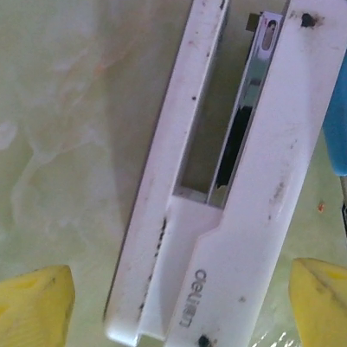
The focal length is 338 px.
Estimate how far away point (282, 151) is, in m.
0.079
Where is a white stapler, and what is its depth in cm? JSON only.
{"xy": [241, 190], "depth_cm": 8.1}
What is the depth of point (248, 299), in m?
0.080
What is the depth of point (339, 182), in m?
0.106
